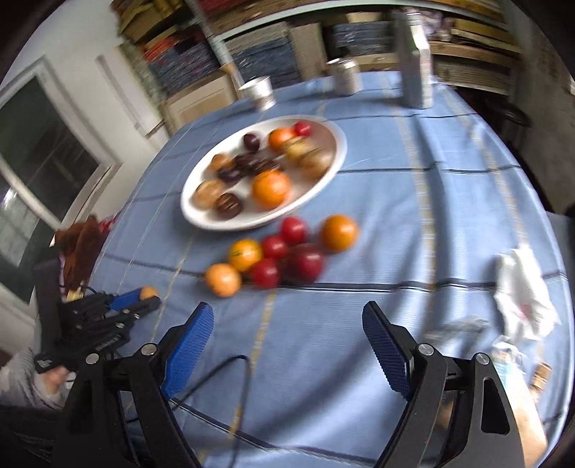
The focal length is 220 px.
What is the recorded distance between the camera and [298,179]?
0.292m

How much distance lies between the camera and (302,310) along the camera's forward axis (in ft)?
0.669

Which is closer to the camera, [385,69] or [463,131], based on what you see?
[463,131]

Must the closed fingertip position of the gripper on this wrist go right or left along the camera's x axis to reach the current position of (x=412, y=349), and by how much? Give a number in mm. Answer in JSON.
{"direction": "right", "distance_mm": 48}

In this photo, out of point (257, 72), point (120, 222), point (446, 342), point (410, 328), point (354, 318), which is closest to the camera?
point (446, 342)

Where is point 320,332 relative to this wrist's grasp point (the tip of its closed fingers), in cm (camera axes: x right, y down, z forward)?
(2.7, 4.1, 5.8)

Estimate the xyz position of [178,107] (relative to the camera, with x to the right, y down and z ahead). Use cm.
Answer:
(-78.7, -97.7, 120.1)

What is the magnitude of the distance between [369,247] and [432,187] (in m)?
0.119

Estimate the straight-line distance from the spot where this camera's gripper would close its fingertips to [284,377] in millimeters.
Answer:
93

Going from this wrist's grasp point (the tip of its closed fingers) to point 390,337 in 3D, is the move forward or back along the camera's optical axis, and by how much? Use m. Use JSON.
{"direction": "back", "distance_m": 0.048}

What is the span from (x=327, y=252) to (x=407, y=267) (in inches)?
3.28

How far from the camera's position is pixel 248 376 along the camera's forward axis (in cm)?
18.2

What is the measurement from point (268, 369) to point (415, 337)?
13.3 centimetres

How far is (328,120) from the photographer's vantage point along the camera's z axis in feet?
1.229

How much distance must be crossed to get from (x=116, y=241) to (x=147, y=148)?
125.6 centimetres

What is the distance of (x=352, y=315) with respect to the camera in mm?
186

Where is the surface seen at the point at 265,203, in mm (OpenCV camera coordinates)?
(-27, -48, 255)

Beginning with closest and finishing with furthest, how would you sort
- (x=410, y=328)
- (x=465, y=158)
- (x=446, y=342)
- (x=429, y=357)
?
1. (x=429, y=357)
2. (x=446, y=342)
3. (x=410, y=328)
4. (x=465, y=158)

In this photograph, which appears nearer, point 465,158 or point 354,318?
point 354,318

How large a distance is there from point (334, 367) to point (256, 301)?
10.3 cm

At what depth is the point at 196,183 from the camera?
34.5cm

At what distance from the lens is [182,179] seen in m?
0.431

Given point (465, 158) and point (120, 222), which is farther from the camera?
point (120, 222)

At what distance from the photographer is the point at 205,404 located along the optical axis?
0.570ft

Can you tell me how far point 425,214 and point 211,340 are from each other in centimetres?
27.2

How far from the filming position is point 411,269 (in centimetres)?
18.7

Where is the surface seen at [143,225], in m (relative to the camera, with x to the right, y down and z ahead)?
(-0.306, -0.043, 0.392)
